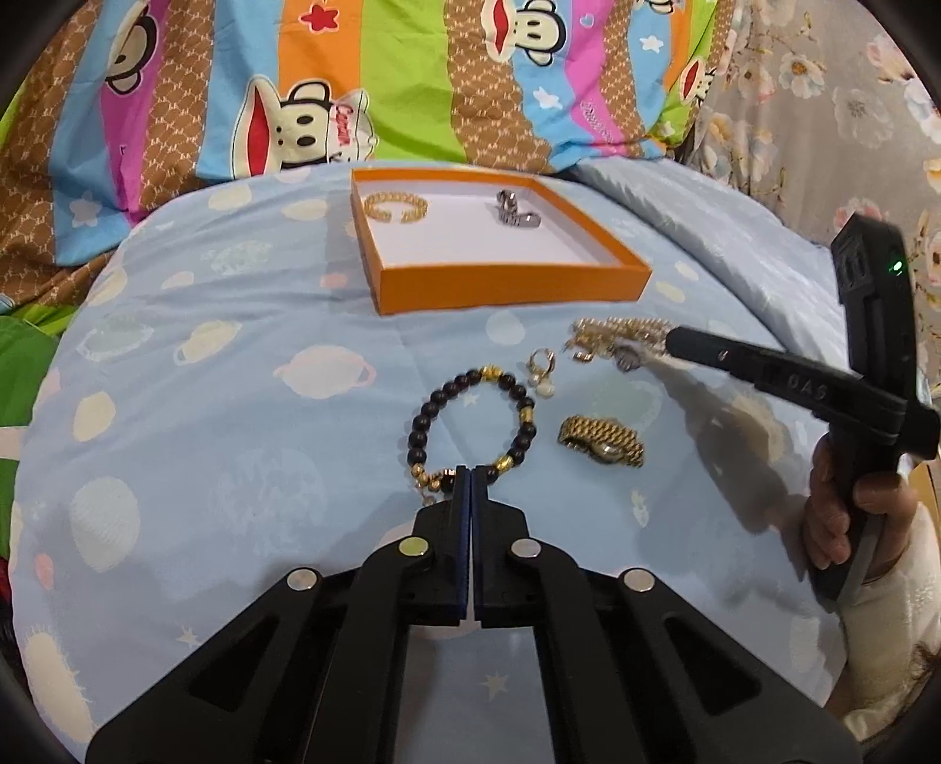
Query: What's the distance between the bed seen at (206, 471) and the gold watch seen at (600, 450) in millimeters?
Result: 179 mm.
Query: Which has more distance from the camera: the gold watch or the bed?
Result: The gold watch.
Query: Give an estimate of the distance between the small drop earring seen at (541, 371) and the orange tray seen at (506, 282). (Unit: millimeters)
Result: 59 mm.
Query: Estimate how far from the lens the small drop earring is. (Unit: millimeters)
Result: 193 mm.
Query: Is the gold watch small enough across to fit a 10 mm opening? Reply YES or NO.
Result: NO.
